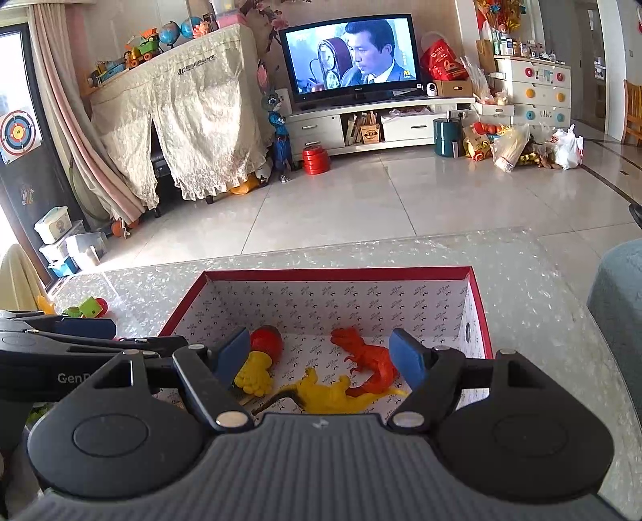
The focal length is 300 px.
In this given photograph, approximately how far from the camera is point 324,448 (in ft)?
0.164

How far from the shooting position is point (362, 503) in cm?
3.7

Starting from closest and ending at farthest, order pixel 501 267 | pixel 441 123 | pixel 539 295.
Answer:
pixel 539 295 → pixel 501 267 → pixel 441 123

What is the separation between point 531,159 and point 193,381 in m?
2.066

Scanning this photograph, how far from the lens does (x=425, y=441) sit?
0.166 ft

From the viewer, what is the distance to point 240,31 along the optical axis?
1.530 m

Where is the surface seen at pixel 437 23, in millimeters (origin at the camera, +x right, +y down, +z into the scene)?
(921, -1900, 1672)

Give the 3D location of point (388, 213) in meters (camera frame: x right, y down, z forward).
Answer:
(0.313, -0.232, 1.361)

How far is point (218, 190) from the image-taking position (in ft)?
6.142

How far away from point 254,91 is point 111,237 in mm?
1554

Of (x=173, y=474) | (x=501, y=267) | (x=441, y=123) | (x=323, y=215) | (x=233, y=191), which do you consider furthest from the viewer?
(x=233, y=191)

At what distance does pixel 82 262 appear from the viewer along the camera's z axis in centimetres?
160.8

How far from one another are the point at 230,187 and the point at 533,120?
2271 millimetres

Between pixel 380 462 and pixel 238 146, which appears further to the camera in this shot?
pixel 238 146

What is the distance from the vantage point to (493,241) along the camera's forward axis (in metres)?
0.442

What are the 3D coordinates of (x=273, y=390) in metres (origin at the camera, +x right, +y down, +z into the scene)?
(-0.052, 0.140, 0.309)

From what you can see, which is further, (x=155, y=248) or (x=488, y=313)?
(x=155, y=248)

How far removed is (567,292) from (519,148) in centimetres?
160.3

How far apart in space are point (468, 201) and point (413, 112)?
38.17 inches

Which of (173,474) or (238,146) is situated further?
(238,146)

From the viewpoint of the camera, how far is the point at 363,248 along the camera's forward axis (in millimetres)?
499

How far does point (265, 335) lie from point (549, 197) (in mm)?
1586

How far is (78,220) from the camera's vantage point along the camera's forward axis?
1.762 m
